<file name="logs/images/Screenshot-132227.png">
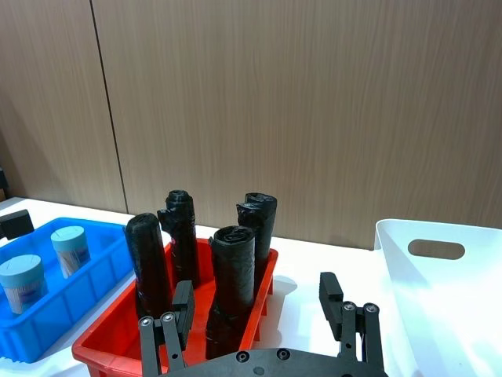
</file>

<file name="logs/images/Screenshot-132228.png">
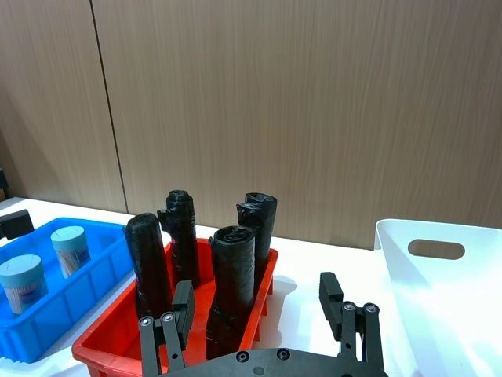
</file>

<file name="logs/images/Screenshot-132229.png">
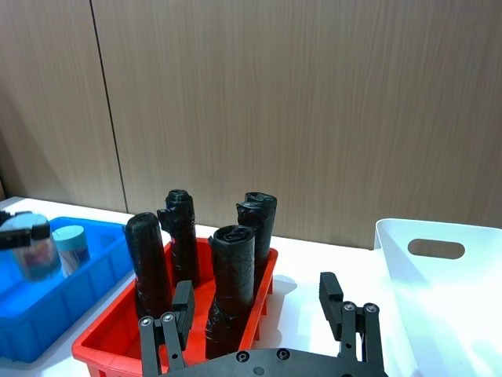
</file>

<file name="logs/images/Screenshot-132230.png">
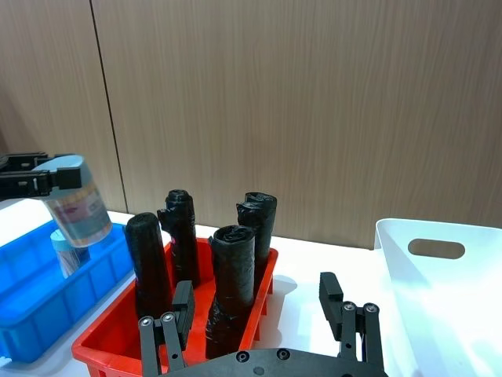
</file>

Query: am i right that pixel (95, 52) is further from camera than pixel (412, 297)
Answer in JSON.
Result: {"result": true}
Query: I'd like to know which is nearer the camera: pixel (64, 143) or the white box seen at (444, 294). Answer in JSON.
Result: {"result": "white box seen at (444, 294)"}
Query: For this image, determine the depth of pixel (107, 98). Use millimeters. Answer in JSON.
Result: {"result_mm": 664}
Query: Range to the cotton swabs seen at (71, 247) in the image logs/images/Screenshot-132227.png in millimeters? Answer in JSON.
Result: {"result_mm": 491}
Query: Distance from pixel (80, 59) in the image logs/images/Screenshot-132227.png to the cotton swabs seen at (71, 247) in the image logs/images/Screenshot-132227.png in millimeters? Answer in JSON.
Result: {"result_mm": 408}
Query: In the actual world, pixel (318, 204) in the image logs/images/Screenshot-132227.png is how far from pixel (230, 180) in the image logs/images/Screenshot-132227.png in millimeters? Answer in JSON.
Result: {"result_mm": 186}
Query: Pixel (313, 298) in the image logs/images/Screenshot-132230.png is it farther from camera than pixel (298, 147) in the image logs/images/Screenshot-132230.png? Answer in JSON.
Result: {"result": false}
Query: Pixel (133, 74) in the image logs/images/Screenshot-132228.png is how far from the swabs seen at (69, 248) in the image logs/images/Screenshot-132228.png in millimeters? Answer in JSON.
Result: {"result_mm": 360}
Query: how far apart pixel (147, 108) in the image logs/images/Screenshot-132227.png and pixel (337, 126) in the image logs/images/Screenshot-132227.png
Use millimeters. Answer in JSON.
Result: {"result_mm": 388}
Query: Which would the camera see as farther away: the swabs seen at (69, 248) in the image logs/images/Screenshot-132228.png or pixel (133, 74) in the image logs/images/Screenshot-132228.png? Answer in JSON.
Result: {"result": "pixel (133, 74) in the image logs/images/Screenshot-132228.png"}
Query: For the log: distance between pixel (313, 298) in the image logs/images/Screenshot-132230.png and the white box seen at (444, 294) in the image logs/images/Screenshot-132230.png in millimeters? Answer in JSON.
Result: {"result_mm": 202}
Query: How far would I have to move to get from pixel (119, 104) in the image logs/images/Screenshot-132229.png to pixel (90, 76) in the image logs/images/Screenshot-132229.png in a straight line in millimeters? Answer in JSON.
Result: {"result_mm": 85}
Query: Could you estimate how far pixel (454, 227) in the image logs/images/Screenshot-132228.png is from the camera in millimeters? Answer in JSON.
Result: {"result_mm": 447}
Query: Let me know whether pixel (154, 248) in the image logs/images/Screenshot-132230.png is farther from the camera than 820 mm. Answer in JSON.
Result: {"result": false}
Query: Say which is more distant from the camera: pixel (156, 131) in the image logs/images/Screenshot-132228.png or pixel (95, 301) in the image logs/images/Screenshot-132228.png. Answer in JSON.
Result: {"result": "pixel (156, 131) in the image logs/images/Screenshot-132228.png"}
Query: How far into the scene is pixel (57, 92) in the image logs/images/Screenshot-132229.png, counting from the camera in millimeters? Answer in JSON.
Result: {"result_mm": 696}
